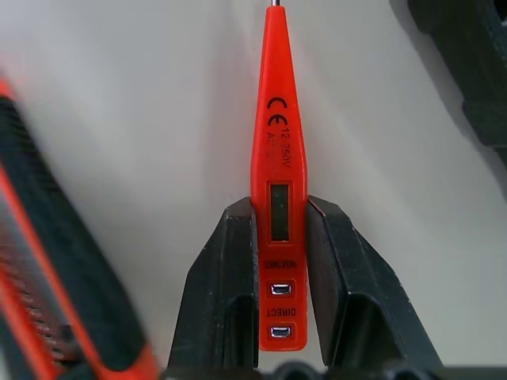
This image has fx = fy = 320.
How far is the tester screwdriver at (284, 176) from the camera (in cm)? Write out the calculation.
Physical size ≈ 1.6 cm
Opposite edges: (250, 177), (306, 176)
Size in pixels = sqrt((306 - 250)^2 + (177 - 176)^2) = 56 px
Distance from the camera = focal length * physical size / size in pixels = 320 * 1.6 / 56 = 9.1 cm
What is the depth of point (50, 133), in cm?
9.7
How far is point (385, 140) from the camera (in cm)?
10.3
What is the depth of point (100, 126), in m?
0.098
